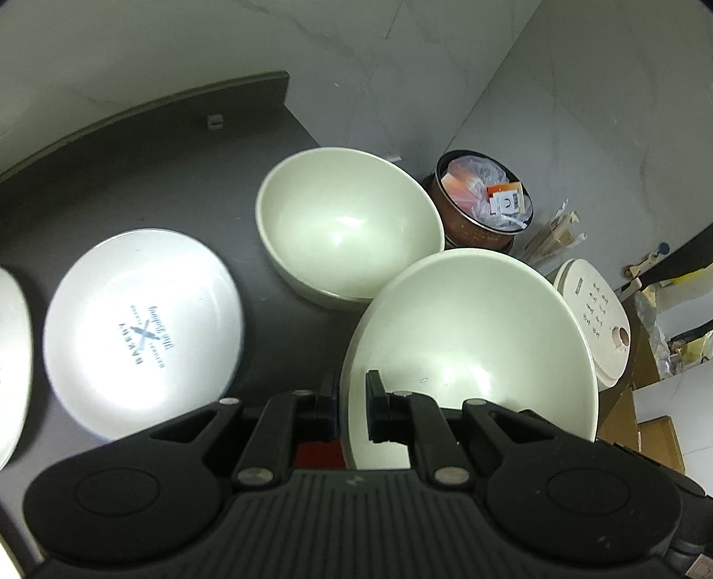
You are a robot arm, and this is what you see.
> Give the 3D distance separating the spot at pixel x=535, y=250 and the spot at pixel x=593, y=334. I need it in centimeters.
29.7
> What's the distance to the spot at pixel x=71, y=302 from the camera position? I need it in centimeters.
19.3
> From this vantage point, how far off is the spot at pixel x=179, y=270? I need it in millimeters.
240
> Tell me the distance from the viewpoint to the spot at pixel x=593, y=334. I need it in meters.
0.376
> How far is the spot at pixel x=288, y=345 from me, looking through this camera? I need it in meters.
0.259
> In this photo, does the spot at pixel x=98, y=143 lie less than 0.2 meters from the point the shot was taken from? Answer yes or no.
No.
